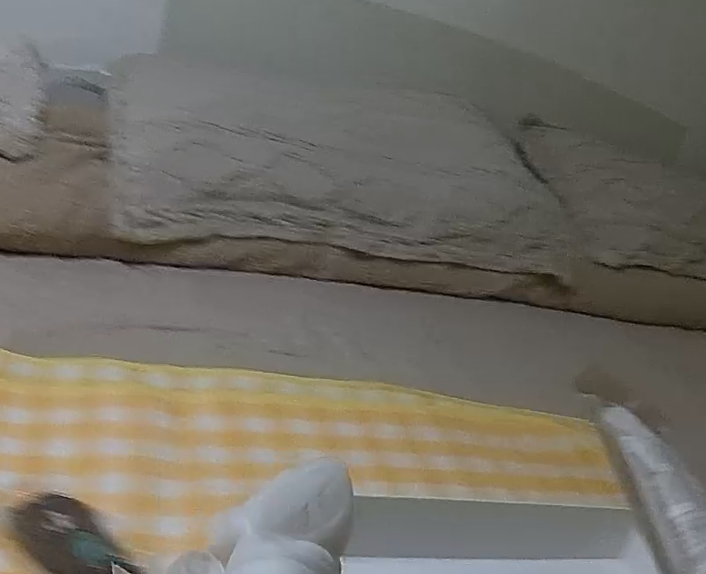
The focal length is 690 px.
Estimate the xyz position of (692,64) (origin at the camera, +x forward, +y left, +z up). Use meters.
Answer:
(1.443, -0.811, 0.580)

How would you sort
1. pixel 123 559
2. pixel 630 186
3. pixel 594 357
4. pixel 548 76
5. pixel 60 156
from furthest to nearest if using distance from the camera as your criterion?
pixel 548 76, pixel 630 186, pixel 594 357, pixel 60 156, pixel 123 559

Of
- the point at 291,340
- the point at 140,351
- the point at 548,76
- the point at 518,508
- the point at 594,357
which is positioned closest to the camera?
the point at 518,508

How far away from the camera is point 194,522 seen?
42.4cm

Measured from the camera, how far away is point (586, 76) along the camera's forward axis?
54.58 inches

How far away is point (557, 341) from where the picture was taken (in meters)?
0.949

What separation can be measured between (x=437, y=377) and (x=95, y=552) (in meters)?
0.443

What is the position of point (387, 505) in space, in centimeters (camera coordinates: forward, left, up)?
(42.2, -2.4, -13.9)

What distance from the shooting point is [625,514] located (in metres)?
0.496

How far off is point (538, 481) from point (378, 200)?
0.503 meters

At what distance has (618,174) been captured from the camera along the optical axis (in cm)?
124.5

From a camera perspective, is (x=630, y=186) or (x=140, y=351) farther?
(x=630, y=186)

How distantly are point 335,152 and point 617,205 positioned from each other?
53.1cm

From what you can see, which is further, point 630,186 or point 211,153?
point 630,186

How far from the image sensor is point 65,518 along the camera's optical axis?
0.383 m

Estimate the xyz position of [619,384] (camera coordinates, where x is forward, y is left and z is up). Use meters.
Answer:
(0.872, -0.362, -0.113)

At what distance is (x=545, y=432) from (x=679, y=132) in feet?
3.831

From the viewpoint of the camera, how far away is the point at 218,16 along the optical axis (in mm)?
1141

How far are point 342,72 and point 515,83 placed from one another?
1.198 ft

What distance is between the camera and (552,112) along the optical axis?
1397 millimetres

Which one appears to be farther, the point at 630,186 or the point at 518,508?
the point at 630,186

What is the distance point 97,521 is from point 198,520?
0.069 metres

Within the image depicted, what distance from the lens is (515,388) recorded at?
2.471 feet
